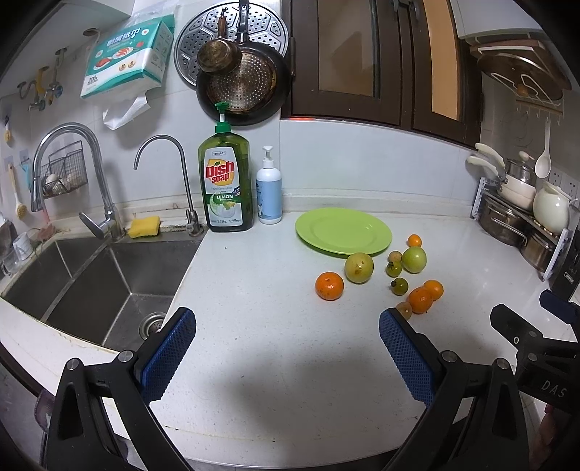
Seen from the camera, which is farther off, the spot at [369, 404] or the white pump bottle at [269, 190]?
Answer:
The white pump bottle at [269, 190]
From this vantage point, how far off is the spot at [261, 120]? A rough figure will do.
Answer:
48 cm
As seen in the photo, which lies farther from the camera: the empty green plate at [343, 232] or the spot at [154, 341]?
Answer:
The empty green plate at [343, 232]
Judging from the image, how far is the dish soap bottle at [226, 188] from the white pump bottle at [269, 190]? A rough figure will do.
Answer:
10 cm
